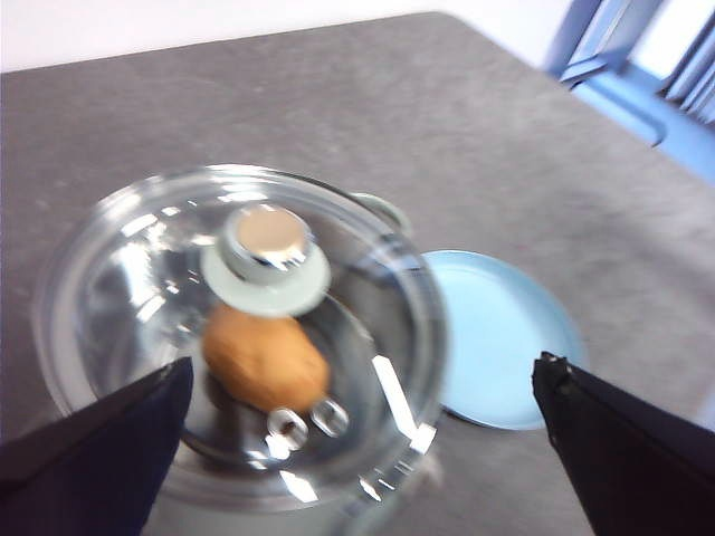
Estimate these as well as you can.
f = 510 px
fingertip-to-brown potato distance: 21.5 cm
